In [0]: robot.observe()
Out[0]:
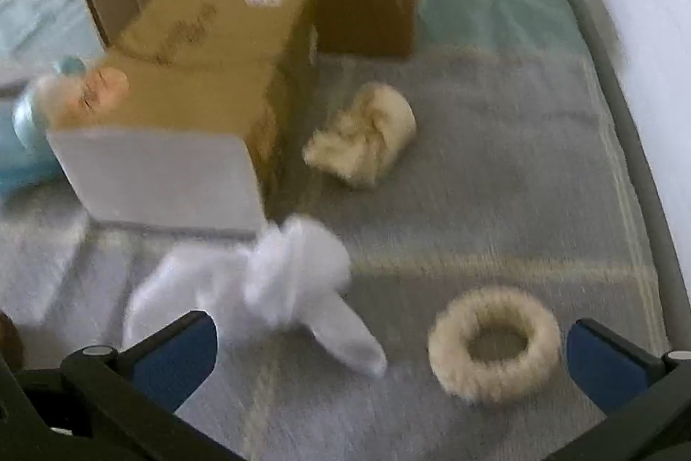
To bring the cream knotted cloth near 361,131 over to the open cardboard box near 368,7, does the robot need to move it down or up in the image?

up

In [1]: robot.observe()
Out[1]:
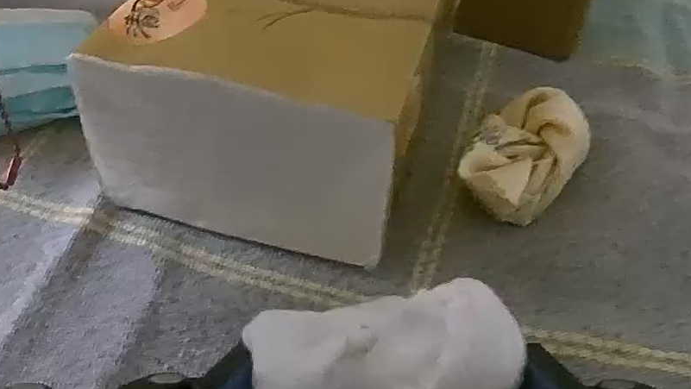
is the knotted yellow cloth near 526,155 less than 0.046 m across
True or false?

true

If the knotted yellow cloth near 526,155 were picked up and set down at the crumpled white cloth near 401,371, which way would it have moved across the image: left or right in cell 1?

left

